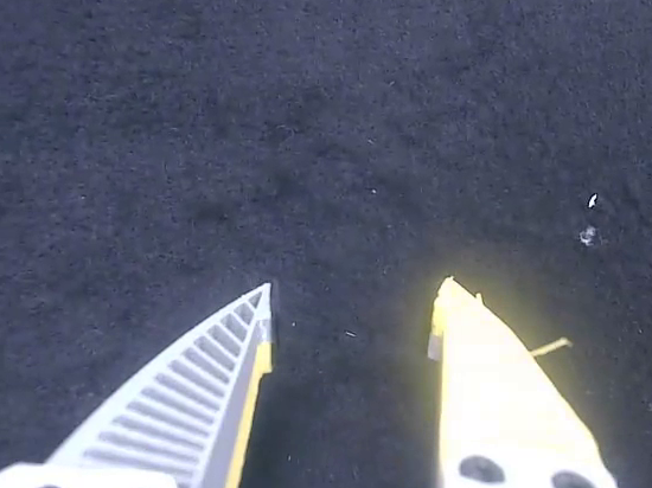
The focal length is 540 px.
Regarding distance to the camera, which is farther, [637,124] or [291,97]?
[637,124]

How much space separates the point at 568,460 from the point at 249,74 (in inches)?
5.84

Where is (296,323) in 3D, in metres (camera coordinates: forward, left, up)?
(0.172, 0.009, -0.025)

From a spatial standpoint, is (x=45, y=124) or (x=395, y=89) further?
(x=395, y=89)

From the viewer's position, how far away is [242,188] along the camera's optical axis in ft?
0.567

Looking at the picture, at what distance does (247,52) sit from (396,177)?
68 mm

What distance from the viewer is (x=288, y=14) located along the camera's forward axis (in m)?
0.193

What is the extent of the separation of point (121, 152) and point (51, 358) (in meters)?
0.062

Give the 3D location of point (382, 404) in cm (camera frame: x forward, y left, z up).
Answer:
(17.7, -1.8, -5.2)

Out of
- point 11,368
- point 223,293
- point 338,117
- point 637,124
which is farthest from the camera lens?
point 637,124

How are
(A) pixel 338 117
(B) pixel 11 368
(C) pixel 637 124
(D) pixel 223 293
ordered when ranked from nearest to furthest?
1. (B) pixel 11 368
2. (D) pixel 223 293
3. (A) pixel 338 117
4. (C) pixel 637 124

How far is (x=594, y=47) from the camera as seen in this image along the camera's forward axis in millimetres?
247

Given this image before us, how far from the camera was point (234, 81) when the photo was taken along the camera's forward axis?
180mm

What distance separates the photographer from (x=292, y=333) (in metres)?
0.171

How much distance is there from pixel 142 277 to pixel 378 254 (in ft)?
0.253

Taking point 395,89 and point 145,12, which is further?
point 395,89

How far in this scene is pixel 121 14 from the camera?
172mm

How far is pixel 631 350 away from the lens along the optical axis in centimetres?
21.9

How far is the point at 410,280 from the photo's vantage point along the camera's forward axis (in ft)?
0.620

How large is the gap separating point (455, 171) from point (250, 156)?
80 millimetres

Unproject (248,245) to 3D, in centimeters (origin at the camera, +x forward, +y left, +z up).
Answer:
(17.1, 2.5, -0.1)

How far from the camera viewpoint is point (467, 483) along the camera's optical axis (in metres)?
0.078

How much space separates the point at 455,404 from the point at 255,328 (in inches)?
1.82
